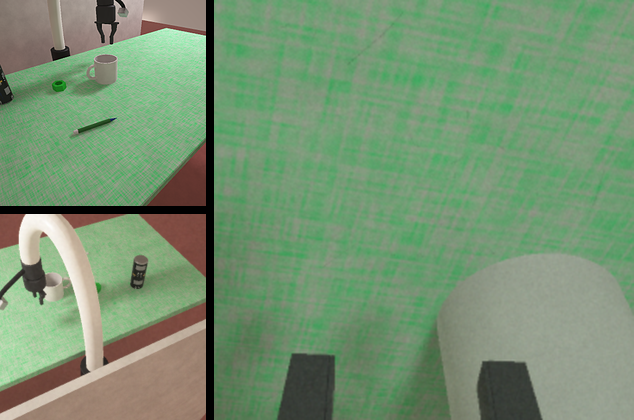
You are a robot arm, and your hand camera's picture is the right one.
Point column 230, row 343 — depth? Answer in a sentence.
In camera coordinates, point column 230, row 343 has a depth of 26.5 centimetres.

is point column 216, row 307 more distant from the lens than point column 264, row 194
Yes.

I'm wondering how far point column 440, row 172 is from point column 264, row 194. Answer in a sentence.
The segment joining point column 264, row 194 and point column 440, row 172 has a length of 6.2 centimetres.

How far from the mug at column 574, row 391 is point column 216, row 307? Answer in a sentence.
The estimated distance from the mug at column 574, row 391 to point column 216, row 307 is 14.1 centimetres.

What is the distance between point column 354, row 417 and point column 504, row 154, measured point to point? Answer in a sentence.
The distance from point column 354, row 417 to point column 504, row 154 is 17.3 centimetres.

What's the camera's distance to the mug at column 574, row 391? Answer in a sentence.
From the lens, the mug at column 574, row 391 is about 20.3 centimetres away.

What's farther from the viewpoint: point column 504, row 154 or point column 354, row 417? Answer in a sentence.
Of point column 504, row 154 and point column 354, row 417, the one sitting further away is point column 354, row 417.

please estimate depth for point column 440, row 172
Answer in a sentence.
The depth of point column 440, row 172 is 21.4 centimetres.

